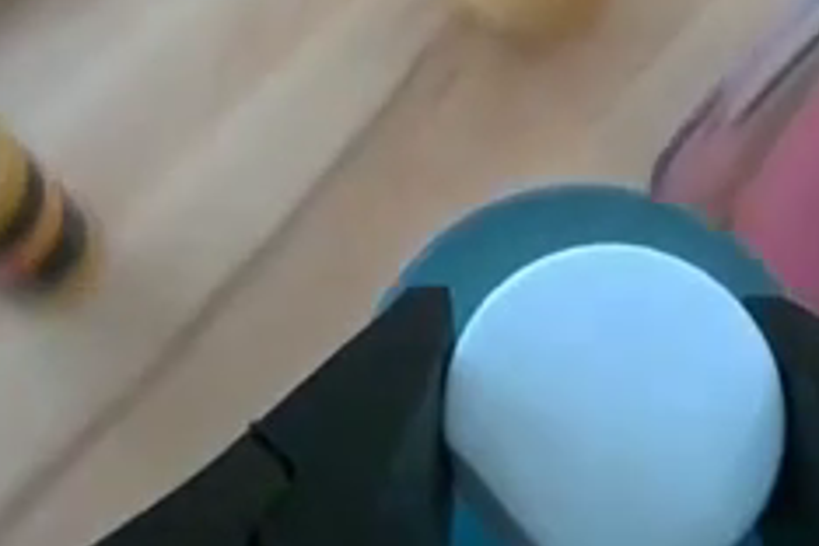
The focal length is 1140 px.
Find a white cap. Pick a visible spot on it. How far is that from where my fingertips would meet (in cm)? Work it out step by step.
Where the fingertips would meet: at (597, 342), depth ≈ 11.0 cm
White cap: at (610, 383), depth ≈ 8.8 cm
Forward = object depth − fingertip depth = 8.8 − 11.0 = -2.2 cm
Right of the fingertips ≈ -0.1 cm
Down from the fingertips ≈ 0.0 cm
Straight-line distance = √(forward² + right² + down²) = √((-2.2)² + (-0.1)² + 0.0²) = 2.2 cm
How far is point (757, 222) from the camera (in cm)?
30.8
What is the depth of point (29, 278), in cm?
30.0
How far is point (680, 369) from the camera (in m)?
0.089
